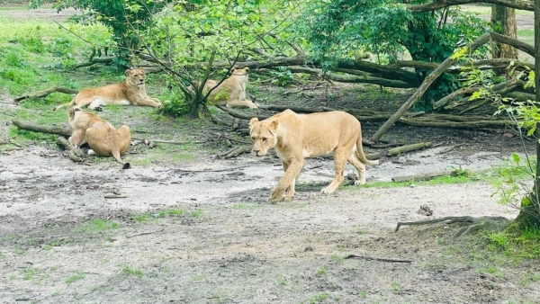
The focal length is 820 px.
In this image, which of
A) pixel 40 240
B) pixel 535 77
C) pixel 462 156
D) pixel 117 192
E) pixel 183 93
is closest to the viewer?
pixel 535 77

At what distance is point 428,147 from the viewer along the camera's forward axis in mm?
13594

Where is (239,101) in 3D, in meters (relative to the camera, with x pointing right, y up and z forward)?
(-0.64, 1.09, 17.53)

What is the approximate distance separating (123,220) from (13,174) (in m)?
3.46

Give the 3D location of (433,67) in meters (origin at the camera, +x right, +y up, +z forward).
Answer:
(2.93, 1.52, 14.71)

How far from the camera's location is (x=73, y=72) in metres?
20.5

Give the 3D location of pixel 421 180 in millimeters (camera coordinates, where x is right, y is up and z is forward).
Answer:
(2071, -387, 11203)

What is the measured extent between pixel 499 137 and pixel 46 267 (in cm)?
908

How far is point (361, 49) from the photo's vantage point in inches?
587

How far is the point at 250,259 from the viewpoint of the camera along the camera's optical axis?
7.04 metres

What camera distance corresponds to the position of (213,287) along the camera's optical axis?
639 centimetres

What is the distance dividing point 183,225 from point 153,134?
6.39 meters

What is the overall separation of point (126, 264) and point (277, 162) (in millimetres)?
6097

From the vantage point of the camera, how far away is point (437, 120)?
1460 cm

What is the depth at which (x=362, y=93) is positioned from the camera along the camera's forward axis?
18516mm

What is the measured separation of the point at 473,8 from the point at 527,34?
31.5 ft

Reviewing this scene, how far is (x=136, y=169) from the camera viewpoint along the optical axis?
12523mm

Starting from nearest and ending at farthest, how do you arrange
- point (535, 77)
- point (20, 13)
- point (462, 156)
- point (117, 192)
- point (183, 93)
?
point (535, 77), point (117, 192), point (462, 156), point (183, 93), point (20, 13)

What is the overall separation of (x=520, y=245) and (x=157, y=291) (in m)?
2.91

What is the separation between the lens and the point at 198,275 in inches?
263

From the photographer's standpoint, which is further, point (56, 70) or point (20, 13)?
point (20, 13)

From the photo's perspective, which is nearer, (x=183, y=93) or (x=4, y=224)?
(x=4, y=224)
